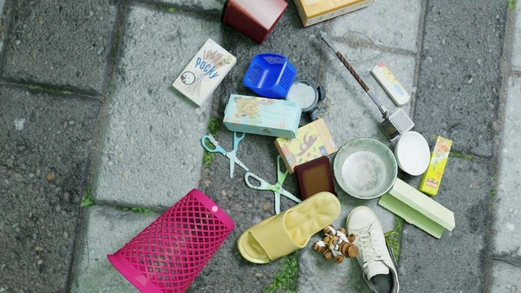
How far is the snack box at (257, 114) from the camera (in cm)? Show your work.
Edge pixels: (224, 111), (300, 120)
True size across the view ≈ 17.9 cm
Size in pixels = √((300 - 224)² + (120 - 111)²) = 77 px
Focal length ≈ 460 px
Depth = focal length · true size / size in pixels = 460 · 17.9 / 77 = 106.9 cm
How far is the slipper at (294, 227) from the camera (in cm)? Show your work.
Edge pixels: (241, 254), (340, 204)
True size across the view ≈ 26.0 cm
Size in pixels = √((340 - 241)² + (254 - 204)²) = 111 px
Depth = focal length · true size / size in pixels = 460 · 26.0 / 111 = 107.7 cm
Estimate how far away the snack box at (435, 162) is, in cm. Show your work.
Edge pixels: (445, 138), (426, 193)
True size across the view ≈ 15.1 cm
Size in pixels = √((445 - 426)² + (193 - 138)²) = 58 px
Depth = focal length · true size / size in pixels = 460 · 15.1 / 58 = 119.8 cm
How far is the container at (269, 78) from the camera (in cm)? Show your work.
Edge pixels: (249, 64), (292, 84)
True size across the view ≈ 11.2 cm
Size in pixels = √((292 - 249)² + (84 - 64)²) = 47 px
Depth = focal length · true size / size in pixels = 460 · 11.2 / 47 = 109.6 cm
